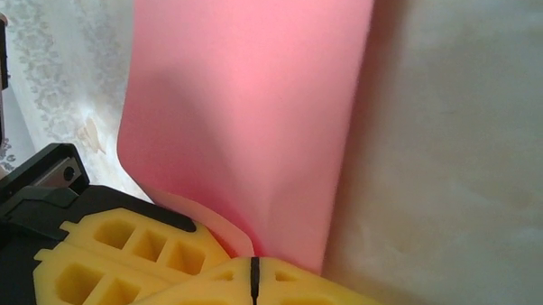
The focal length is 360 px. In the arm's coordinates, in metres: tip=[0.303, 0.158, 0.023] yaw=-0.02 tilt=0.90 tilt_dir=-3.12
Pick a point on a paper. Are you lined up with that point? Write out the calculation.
Paper: at (245, 84)
Spot straight below the gripper: (292, 253)
Gap right in the picture ≈ -0.019 m
Gap up in the picture ≈ 0.046 m
Picture right, in the arm's axes = (cos(yaw), sin(yaw)) = (cos(-0.02), sin(-0.02)) = (1.000, -0.020)
Picture up, in the arm's axes = (-sin(yaw), cos(yaw)) = (0.020, 1.000)
Move = gap right * picture right + gap up * picture up = -0.019 * (1.000, -0.020) + 0.046 * (0.020, 1.000) = (-0.018, 0.046) m
Goal = tip + move = (0.303, 0.158) + (-0.018, 0.046) = (0.285, 0.204) m
Length of the move = sqrt((-0.018)^2 + 0.046^2) = 0.049 m
Lined up (within 0.02 m)? 0.049 >= 0.02, so no
